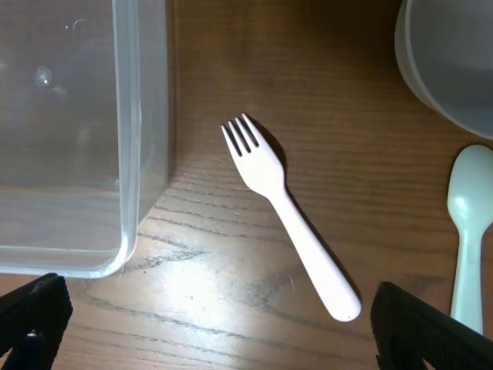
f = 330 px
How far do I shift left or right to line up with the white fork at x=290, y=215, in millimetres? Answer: About 49 mm right.
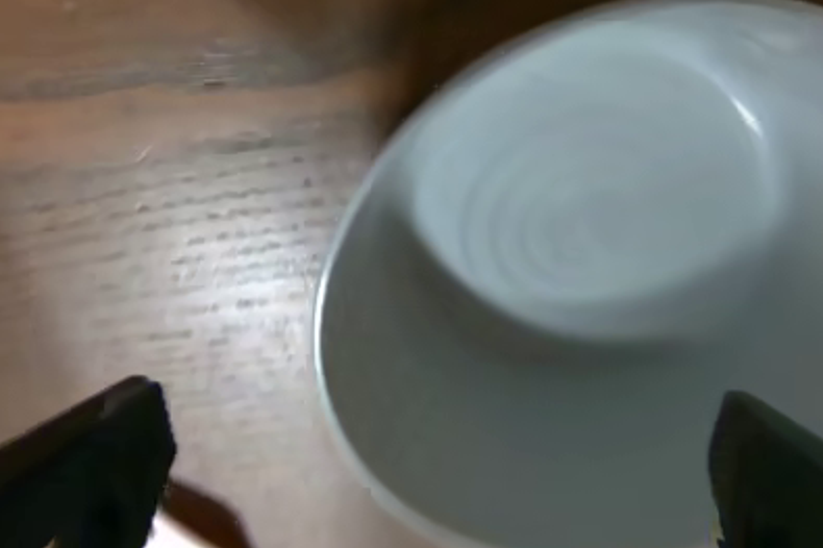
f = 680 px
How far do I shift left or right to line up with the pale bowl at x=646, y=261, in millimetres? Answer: About 52 mm right.
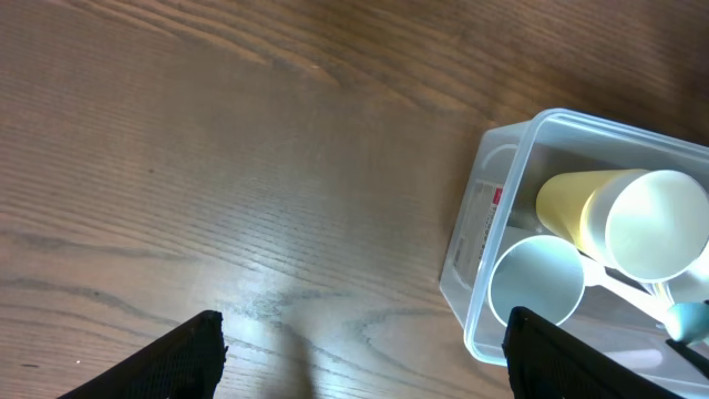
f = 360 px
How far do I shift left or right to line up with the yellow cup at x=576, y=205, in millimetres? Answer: About 167 mm right.
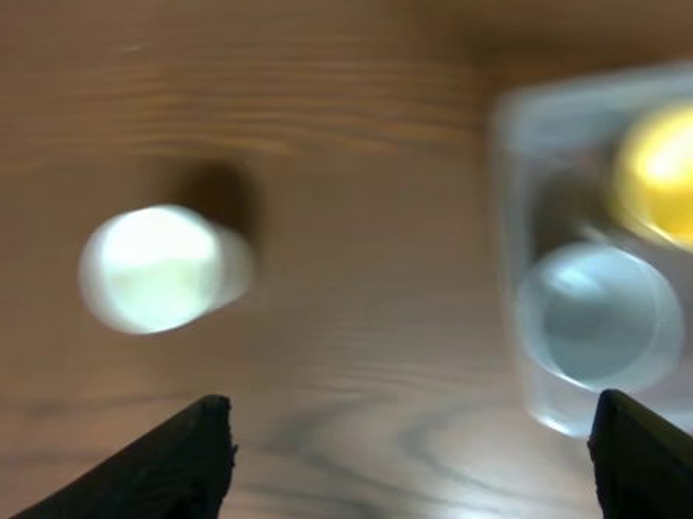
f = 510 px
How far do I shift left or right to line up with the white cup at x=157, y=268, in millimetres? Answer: About 159 mm left.
